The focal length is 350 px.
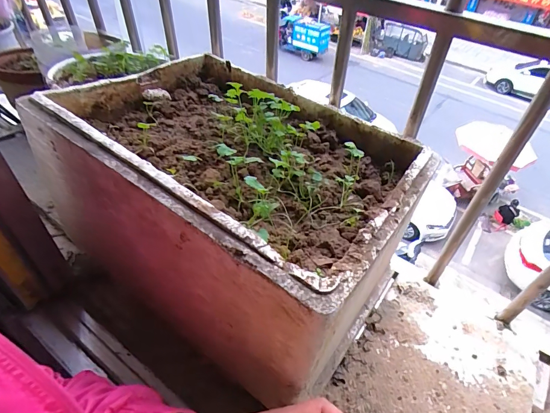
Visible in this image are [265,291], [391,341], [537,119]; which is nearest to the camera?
[265,291]

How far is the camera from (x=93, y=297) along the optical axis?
52.8cm

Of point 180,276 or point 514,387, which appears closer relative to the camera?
point 180,276

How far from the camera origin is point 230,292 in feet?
1.039

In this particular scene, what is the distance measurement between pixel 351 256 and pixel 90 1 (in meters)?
0.887

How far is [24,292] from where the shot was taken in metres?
0.478

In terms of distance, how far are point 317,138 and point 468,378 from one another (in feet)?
1.249

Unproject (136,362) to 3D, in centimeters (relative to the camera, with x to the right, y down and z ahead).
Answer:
(-17.8, 20.1, 46.6)

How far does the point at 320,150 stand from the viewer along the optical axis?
46.0cm

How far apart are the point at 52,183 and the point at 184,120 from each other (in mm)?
193

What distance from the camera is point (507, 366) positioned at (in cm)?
46.5

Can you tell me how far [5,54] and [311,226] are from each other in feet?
2.662

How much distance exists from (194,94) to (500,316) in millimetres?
593

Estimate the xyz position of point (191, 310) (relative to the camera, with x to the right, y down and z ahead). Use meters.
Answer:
(-0.093, 0.117, 0.400)

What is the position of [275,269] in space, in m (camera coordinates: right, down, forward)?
(0.001, 0.048, 0.267)

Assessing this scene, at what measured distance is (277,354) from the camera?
322 millimetres

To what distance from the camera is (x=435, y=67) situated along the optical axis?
1.261 feet

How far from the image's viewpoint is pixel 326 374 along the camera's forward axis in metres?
0.429

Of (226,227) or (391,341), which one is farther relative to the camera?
(391,341)

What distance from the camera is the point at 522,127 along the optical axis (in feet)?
1.180

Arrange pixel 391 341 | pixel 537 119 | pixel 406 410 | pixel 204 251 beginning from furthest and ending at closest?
pixel 391 341 → pixel 406 410 → pixel 537 119 → pixel 204 251

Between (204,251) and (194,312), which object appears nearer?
(204,251)

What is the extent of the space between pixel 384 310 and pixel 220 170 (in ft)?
1.074
